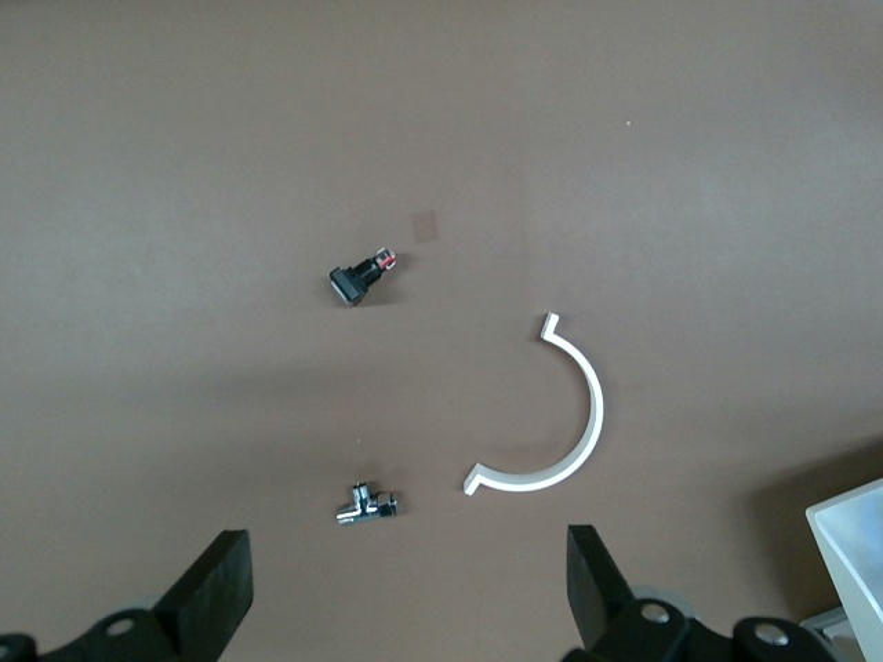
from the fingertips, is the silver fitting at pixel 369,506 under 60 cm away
Yes.

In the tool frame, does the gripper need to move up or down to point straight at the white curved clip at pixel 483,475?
Down.

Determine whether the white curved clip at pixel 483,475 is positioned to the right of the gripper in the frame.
Yes.

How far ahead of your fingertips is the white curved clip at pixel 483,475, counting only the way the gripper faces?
35.3 cm.

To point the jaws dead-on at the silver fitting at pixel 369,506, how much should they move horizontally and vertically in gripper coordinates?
Left: 6.7 cm, down: 14.0 cm.

